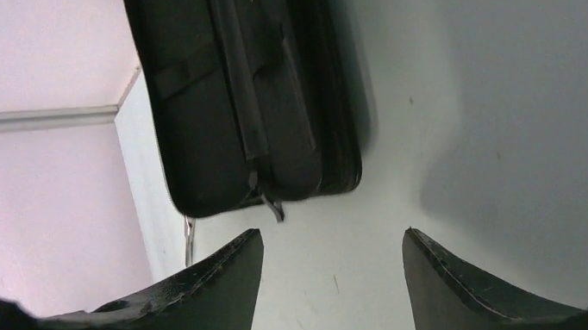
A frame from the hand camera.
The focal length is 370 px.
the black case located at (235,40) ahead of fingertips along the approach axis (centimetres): 13.8
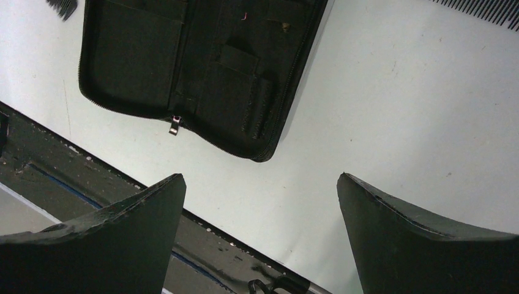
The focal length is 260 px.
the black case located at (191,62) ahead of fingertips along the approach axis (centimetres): 14.5
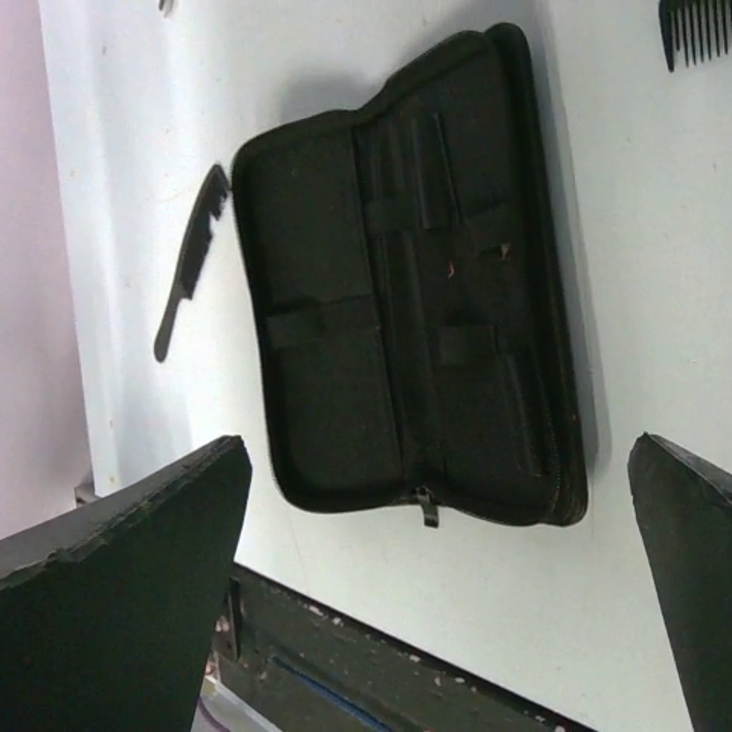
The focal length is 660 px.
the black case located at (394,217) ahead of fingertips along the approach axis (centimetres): 19.8
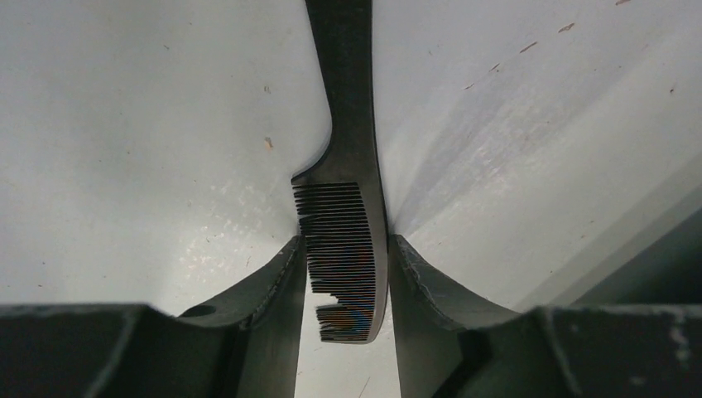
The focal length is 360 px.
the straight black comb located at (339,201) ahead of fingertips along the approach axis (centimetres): 0.5
